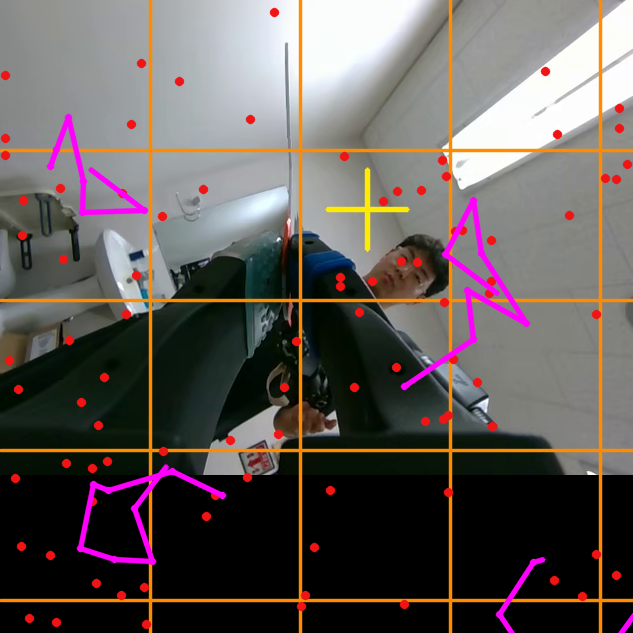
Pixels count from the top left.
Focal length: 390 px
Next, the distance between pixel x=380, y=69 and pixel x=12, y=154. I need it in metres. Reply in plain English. I'd say 1.65 m.
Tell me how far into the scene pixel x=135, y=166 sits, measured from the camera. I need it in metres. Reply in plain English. It's about 1.99 m away.
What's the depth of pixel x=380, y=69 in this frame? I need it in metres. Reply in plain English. About 1.91 m from the camera.
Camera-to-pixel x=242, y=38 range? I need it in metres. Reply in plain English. It's 1.37 m away.
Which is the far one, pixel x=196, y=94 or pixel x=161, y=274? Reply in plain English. That's pixel x=161, y=274.
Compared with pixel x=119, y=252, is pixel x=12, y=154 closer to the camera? yes
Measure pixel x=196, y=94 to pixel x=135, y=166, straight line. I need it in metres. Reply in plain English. Best guess: 0.65 m.
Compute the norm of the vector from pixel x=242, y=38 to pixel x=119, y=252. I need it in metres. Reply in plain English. Roughly 1.31 m in a straight line.
